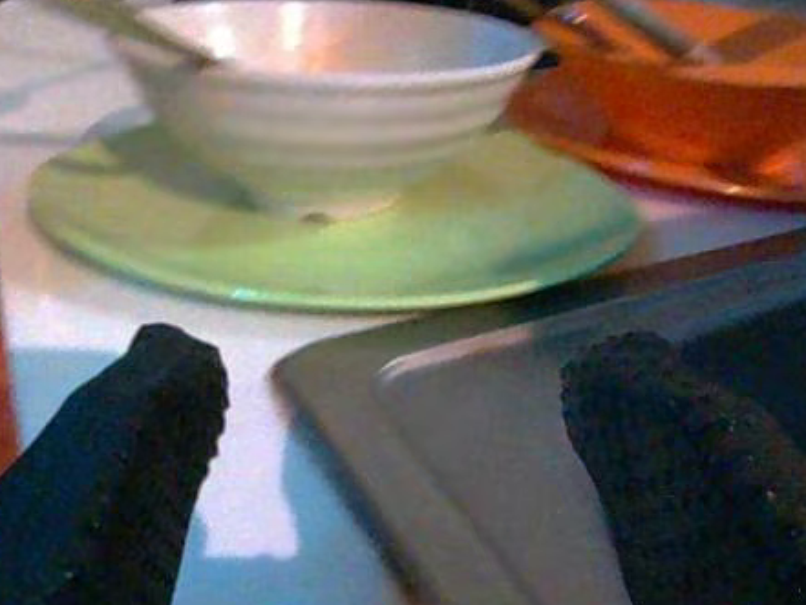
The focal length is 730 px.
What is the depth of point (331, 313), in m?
0.229
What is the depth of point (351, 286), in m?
0.233
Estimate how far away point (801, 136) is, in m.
0.330
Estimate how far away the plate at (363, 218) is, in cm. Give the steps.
True size ≈ 21.8 cm
Edges: (31, 214), (638, 223)
Size in the image = √((638 − 31)² + (223 − 214)²) = 607 px
Distance = focal length × true size / size in the image = 730 × 21.8 / 607 = 26.2 cm
